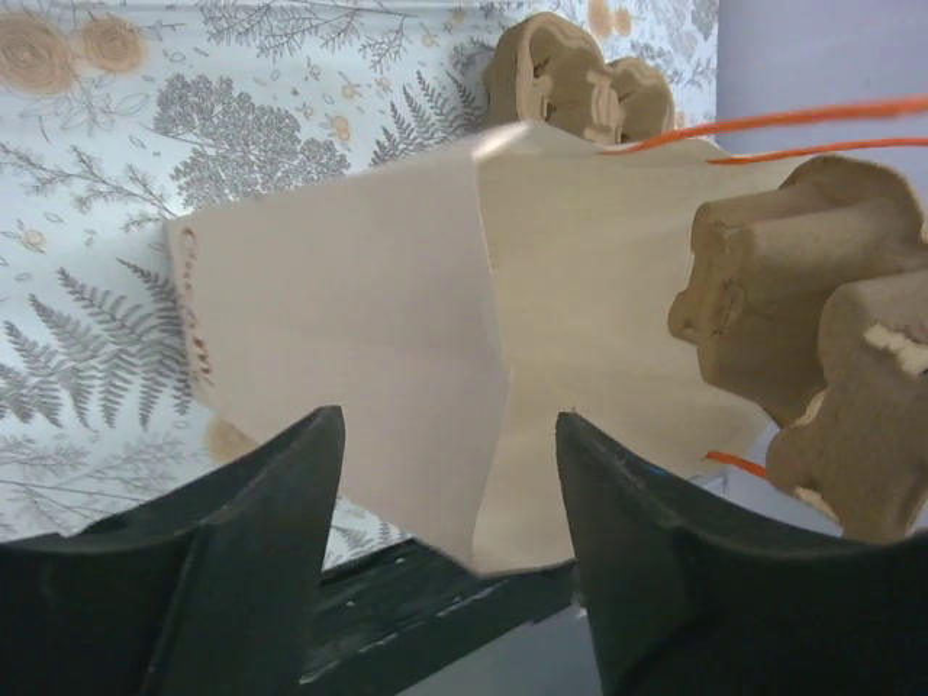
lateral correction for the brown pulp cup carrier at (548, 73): right
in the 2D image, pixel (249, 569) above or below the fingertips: below
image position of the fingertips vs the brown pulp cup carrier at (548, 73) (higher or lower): lower
